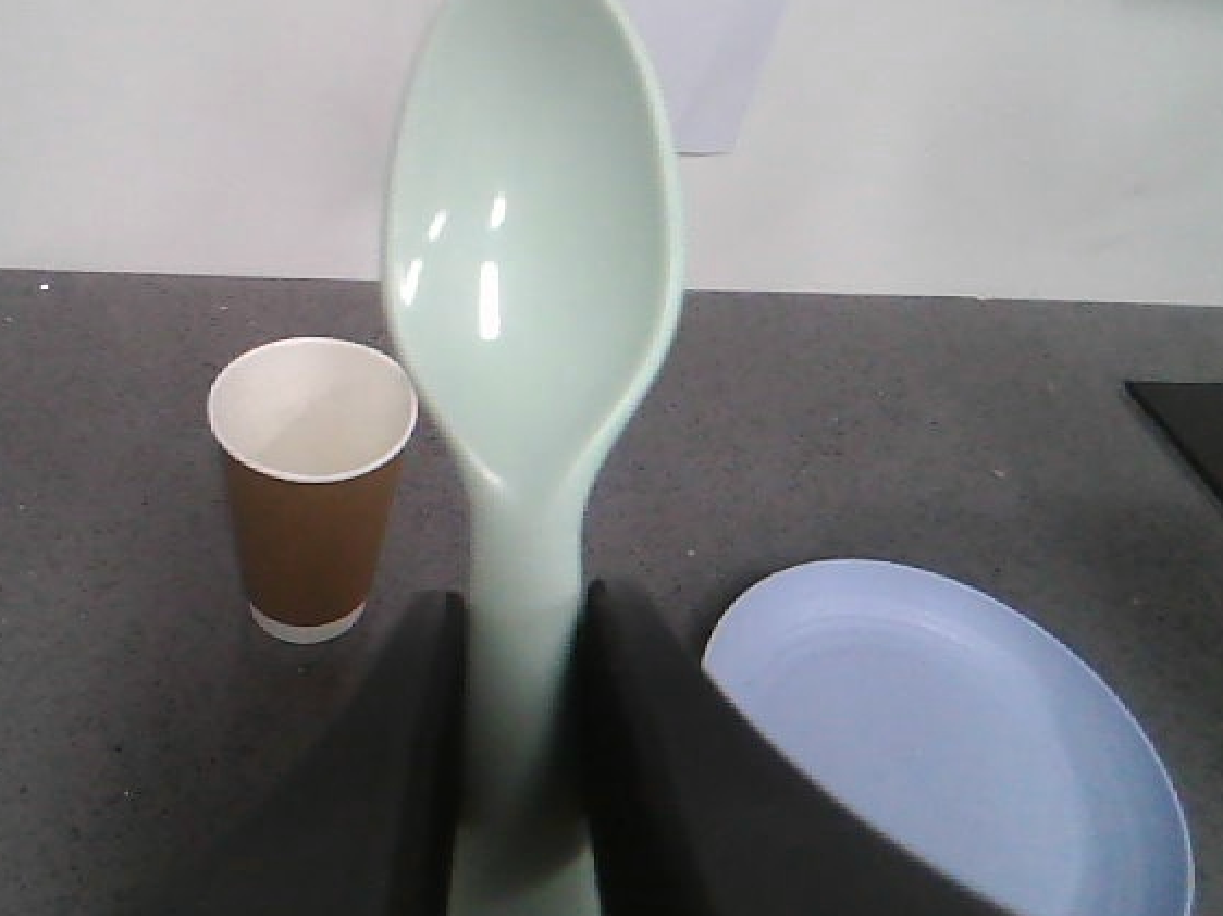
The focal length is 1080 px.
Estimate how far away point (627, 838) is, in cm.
9.1
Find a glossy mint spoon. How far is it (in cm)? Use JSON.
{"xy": [534, 227], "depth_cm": 13.3}
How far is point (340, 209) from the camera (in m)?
0.711
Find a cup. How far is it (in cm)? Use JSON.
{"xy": [312, 414], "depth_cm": 50.9}
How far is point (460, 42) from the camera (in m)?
0.137
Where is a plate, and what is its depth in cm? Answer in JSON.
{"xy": [930, 708], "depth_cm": 54.2}
